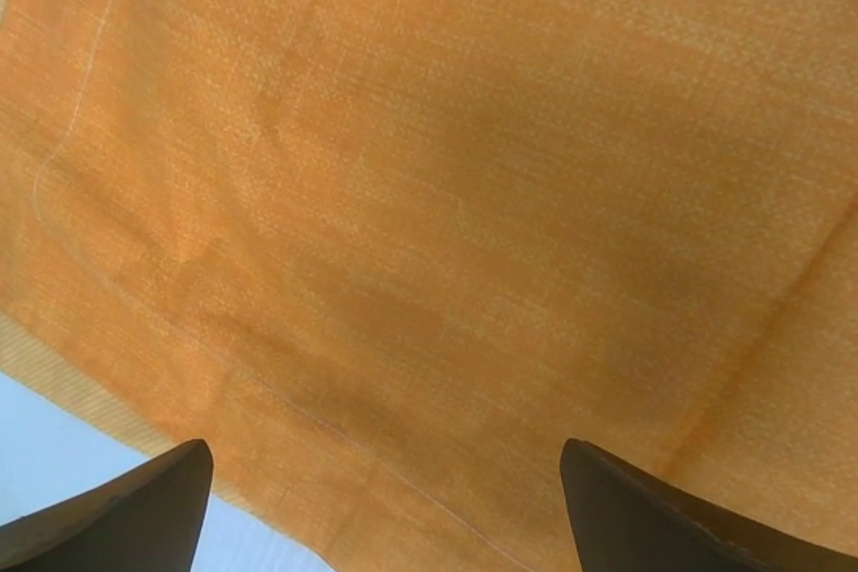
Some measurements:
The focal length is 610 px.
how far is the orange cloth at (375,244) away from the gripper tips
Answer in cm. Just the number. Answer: 6.7
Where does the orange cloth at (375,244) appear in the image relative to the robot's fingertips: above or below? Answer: above
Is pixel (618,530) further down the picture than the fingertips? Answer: yes
